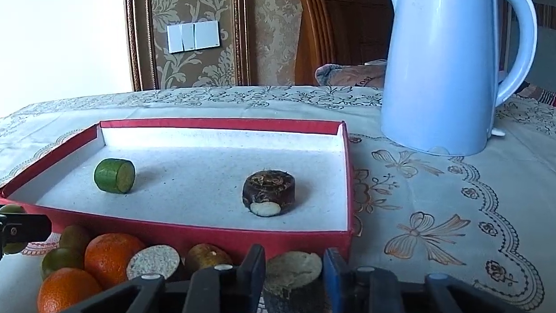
> teleop here, will the dark-skinned pale-topped cane stub at <270, 191> fit between the pads at 0.08 meters open?
Yes.
> Give me the direct distance from the pale blue electric kettle at <443, 91> to the dark-skinned pale-topped cane stub at <270, 191>. Reply in plain English.
They're about 0.237 meters apart.
> How far does the dark-skinned pale-topped cane stub at <270, 191> lie from the point of view of this shot? Reply in plain English.
Its depth is about 0.251 meters.
> Find the depth of the red-rimmed white tray at <193, 165>. Reply in plain English.
0.340 meters from the camera.
> Report the depth value at the pale blue electric kettle at <443, 91>. Reply in plain English.
It's roughly 0.346 meters from the lens.
